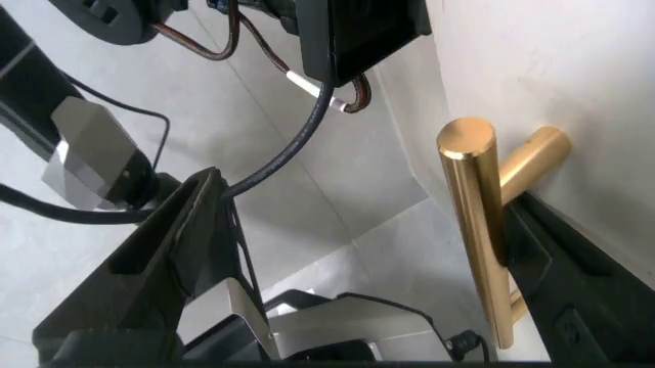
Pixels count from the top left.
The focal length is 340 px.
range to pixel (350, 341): 55.0cm
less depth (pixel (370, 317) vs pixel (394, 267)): pixel (370, 317)
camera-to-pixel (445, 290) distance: 71.8cm
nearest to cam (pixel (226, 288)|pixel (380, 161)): pixel (226, 288)
